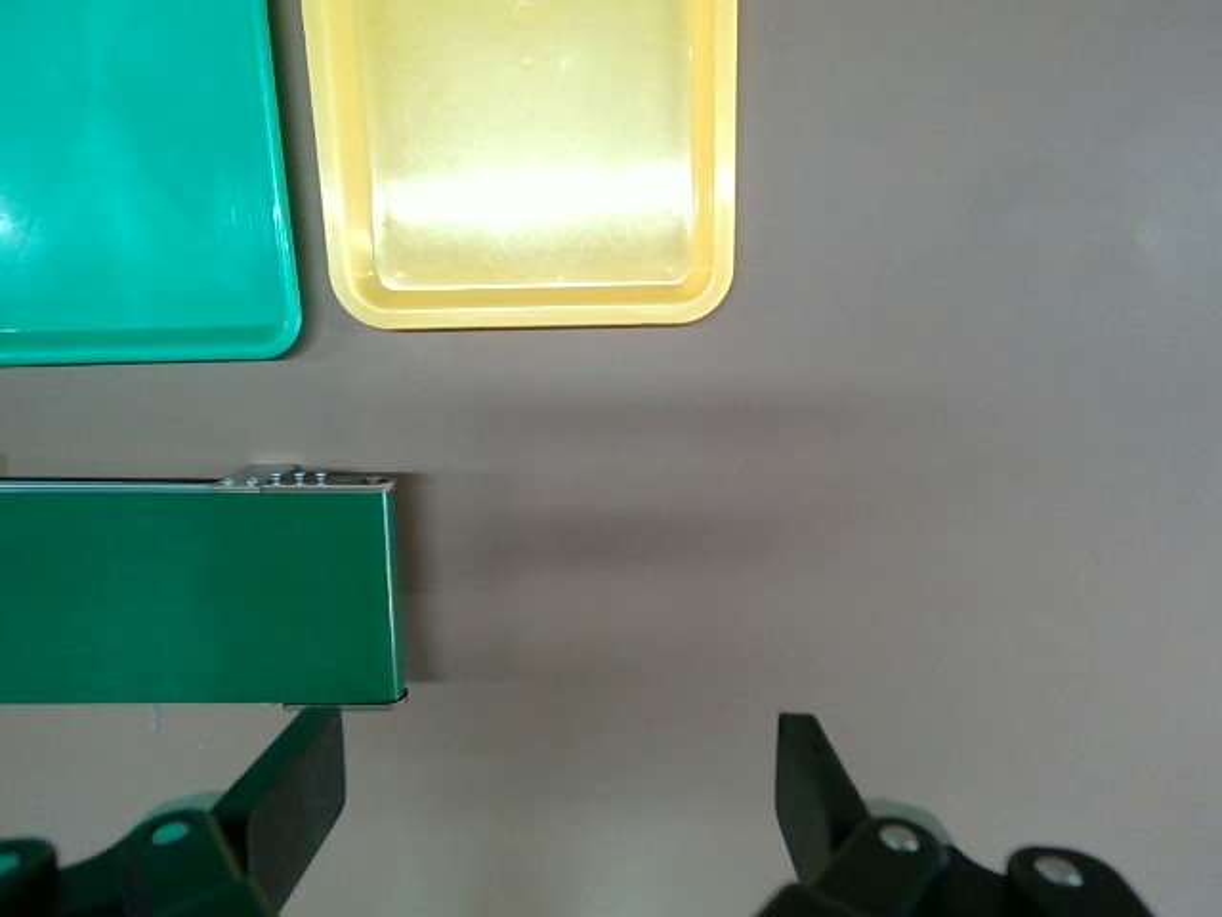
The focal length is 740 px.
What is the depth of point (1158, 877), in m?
0.634
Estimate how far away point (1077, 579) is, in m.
0.570
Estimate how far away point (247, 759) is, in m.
0.589
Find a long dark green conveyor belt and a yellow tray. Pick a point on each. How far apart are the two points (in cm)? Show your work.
Long dark green conveyor belt: at (191, 595), depth ≈ 48.3 cm
Yellow tray: at (527, 163), depth ≈ 49.3 cm
Difference in the image plane ≈ 36.2 cm
Depth difference = 49.3 − 48.3 = 1.0 cm
Straight-line distance = √(difference in the image plane² + depth difference²) = √(36.2² + 1.0²) = 36.2 cm
